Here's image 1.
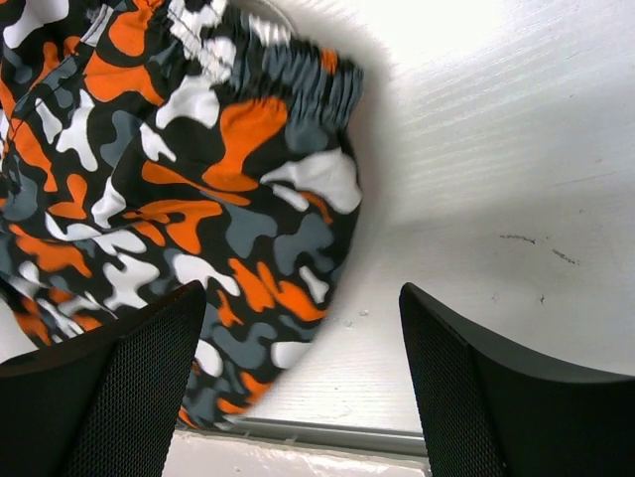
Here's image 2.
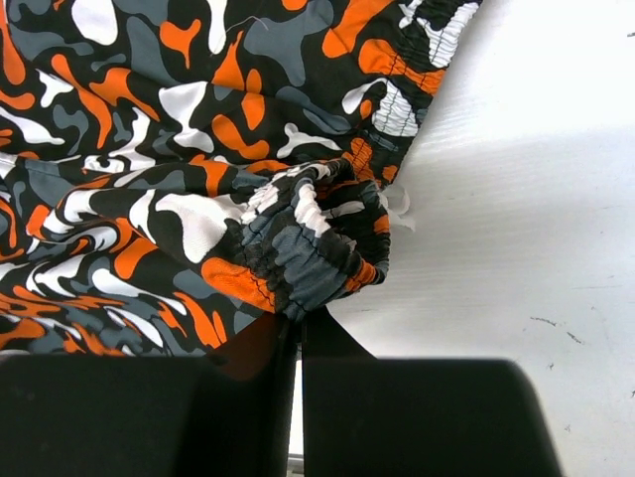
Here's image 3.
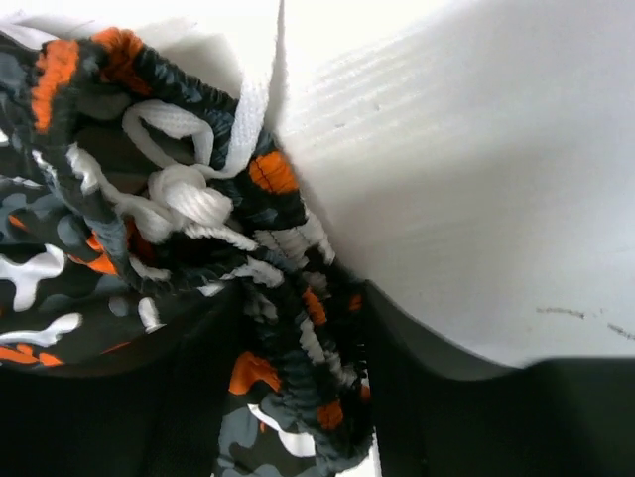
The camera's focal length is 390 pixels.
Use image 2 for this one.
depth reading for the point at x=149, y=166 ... 9.5 inches
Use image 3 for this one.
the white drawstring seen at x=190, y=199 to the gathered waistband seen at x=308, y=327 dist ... 2.2 inches
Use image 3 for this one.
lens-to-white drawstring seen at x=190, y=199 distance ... 4.2 inches
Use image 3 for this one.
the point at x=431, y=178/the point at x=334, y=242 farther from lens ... the point at x=334, y=242
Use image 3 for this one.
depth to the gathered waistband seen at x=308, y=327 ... 5.0 inches
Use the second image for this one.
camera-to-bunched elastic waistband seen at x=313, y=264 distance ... 4.3 inches
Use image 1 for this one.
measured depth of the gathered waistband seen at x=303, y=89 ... 6.1 inches
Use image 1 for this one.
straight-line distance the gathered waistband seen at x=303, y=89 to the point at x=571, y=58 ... 4.0 inches
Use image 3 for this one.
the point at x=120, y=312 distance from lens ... 5.5 inches
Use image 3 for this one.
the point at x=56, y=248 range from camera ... 5.4 inches
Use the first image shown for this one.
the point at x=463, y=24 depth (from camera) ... 6.0 inches
